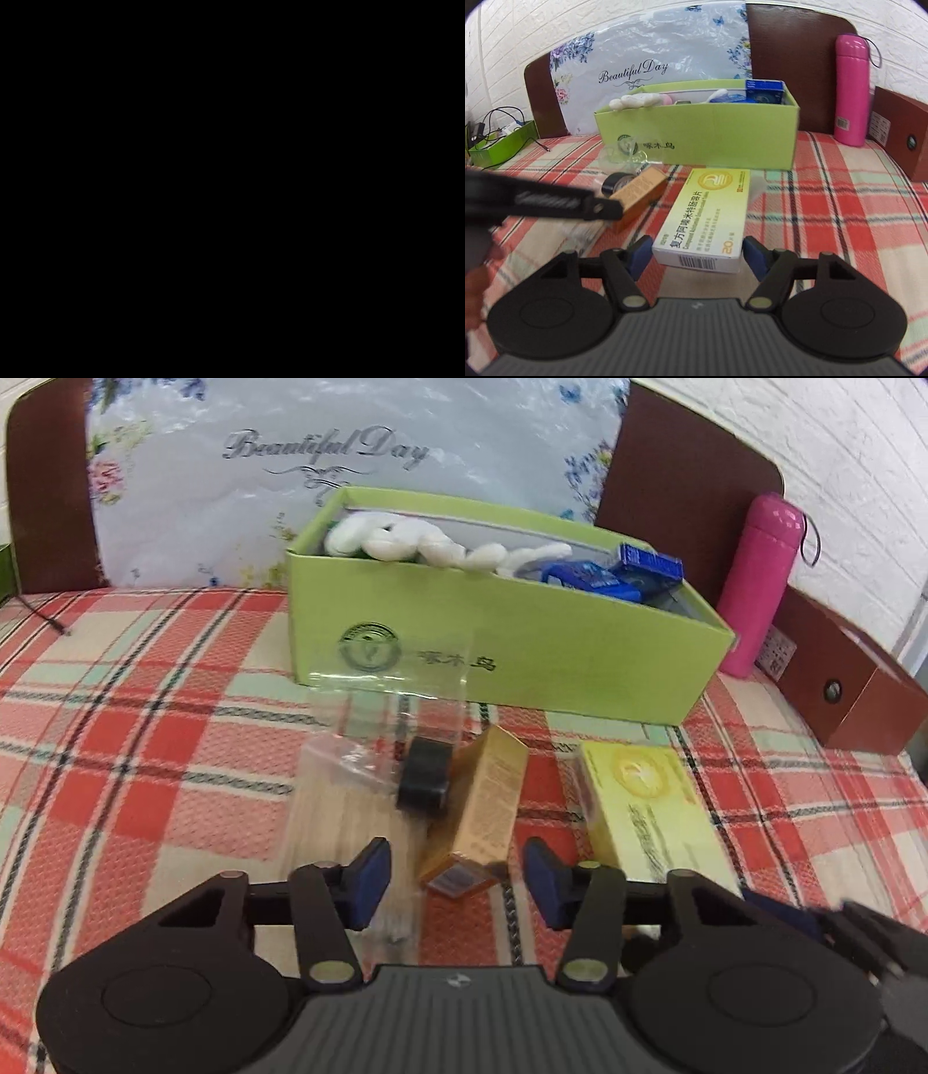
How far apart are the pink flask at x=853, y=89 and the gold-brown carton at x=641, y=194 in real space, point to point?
approximately 0.36 metres

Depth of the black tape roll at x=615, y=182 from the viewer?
approximately 0.22 metres

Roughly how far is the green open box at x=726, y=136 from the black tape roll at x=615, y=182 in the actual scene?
approximately 0.14 metres

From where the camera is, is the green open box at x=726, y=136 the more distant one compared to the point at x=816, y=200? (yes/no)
yes

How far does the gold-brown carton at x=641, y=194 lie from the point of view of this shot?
approximately 0.22 metres

